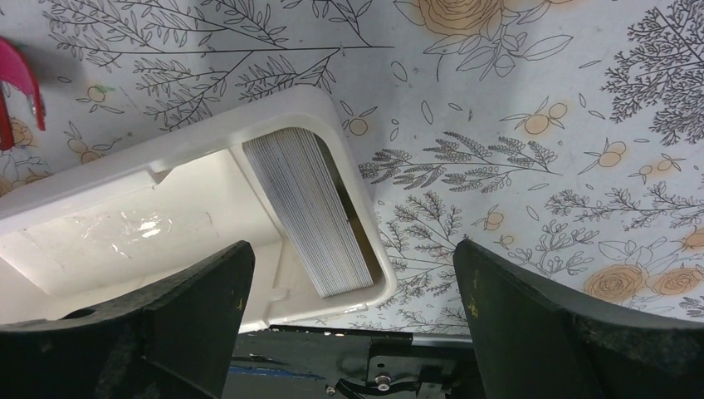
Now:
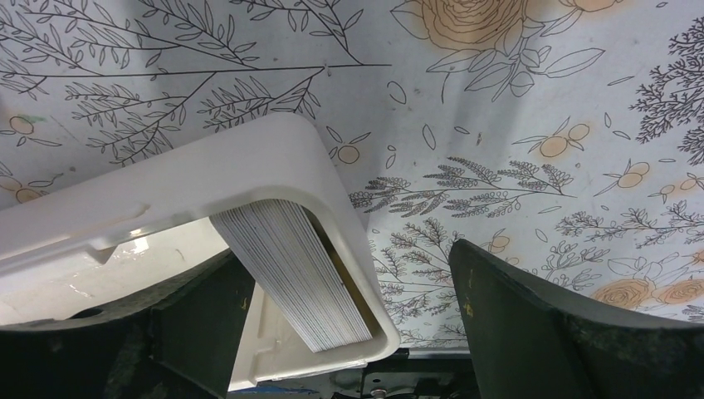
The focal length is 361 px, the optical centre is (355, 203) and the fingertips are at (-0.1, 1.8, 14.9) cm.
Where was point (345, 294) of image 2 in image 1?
[350, 233]
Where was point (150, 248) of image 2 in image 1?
[184, 212]
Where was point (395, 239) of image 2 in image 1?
[399, 212]
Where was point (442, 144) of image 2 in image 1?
[438, 119]
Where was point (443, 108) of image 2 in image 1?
[438, 86]
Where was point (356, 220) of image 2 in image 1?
[364, 187]
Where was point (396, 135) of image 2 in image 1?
[399, 110]
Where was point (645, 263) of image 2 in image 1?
[635, 248]
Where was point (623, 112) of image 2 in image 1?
[595, 93]
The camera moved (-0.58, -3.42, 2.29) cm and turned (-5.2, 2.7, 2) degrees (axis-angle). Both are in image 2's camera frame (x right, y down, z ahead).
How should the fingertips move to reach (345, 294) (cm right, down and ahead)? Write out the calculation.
Same point in image 1: (350, 233)
Lens distortion: small
Corrected for the turn = (350, 233) rotated by (5.2, -2.7, -2) degrees = (333, 201)
Parallax in y = 201 - 294 = -93 px
Pixels from centre = 201 - 203 = -2 px
Depth = (focal length * move down - pixels from centre * move ahead) / parallax = (361 * (-3.42) - (-2) * 2.29) / (-93) = (-1234.62 - (-4.58)) / (-93) = -1230.04 / (-93) = 13.2 cm
Right of the camera = (x - centre x) * depth / focal length = (345 - 355) * 13.2 / 361 = -0.4 cm
Down from the camera = (y - centre y) * depth / focal length = (294 - 203) * 13.2 / 361 = 3.3 cm
Offset = (right, down, depth) - fingertips = (-0.4, 3.3, 13.2) - (-0.1, 1.8, 14.9) = (-0.3, 1.5, -1.7) cm
Between the fingers? yes
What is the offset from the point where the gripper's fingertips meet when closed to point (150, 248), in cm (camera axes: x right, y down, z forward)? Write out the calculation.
Same point in image 1: (184, 212)
Lens distortion: small
Corrected for the turn = (184, 212) rotated by (5.2, -2.7, -2) degrees = (162, 185)
Parallax in y = 185 - 248 = -63 px
Pixels from centre = 185 - 203 = -18 px
Depth = (focal length * move down - pixels from centre * move ahead) / parallax = (361 * (-3.42) - (-18) * 2.29) / (-63) = (-1234.62 - (-41.22)) / (-63) = -1193.4 / (-63) = 18.9 cm
Right of the camera = (x - centre x) * depth / focal length = (150 - 355) * 18.9 / 361 = -10.7 cm
Down from the camera = (y - centre y) * depth / focal length = (248 - 203) * 18.9 / 361 = 2.4 cm
Offset = (right, down, depth) - fingertips = (-10.7, 2.4, 18.9) - (-0.1, 1.8, 14.9) = (-10.6, 0.6, 4.0) cm
Between the fingers? no
